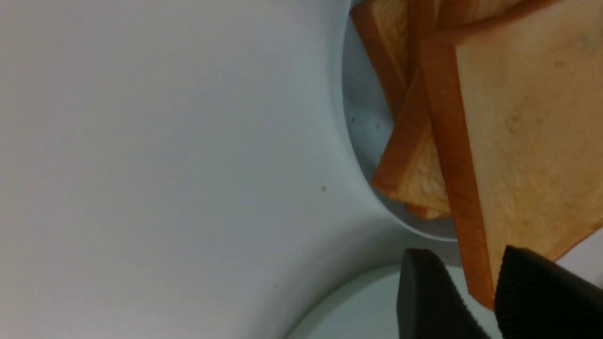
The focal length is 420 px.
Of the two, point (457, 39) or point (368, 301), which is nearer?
point (457, 39)

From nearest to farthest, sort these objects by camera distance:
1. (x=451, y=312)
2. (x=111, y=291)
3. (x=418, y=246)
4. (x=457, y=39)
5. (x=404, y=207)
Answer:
1. (x=451, y=312)
2. (x=457, y=39)
3. (x=111, y=291)
4. (x=404, y=207)
5. (x=418, y=246)

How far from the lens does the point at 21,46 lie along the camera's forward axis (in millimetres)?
144

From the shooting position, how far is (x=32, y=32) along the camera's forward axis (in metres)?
0.145

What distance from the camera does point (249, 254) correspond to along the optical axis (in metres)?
0.199

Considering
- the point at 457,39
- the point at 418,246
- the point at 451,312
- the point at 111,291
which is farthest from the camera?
the point at 418,246

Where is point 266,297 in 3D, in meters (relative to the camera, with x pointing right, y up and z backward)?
(-0.018, -0.060, -0.208)

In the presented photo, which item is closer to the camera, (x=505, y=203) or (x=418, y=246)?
(x=505, y=203)

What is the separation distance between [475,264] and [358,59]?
0.105 m

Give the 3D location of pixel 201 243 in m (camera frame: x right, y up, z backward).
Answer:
(-0.044, -0.030, -0.186)

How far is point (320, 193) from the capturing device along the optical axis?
8.32 inches

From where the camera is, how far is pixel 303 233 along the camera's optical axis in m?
0.211

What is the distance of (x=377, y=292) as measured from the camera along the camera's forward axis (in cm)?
23.3

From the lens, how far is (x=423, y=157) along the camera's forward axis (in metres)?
0.168

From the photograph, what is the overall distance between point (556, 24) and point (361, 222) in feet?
0.407

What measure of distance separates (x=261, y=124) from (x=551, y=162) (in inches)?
4.99

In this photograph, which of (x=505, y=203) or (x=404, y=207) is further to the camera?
(x=404, y=207)

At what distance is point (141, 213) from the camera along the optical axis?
172mm

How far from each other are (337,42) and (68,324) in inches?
6.36

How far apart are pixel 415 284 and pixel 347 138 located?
0.111 m

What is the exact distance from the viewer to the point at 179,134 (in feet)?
0.569

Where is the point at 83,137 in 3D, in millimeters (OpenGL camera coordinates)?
(-81, 14, -157)

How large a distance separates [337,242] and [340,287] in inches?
0.94
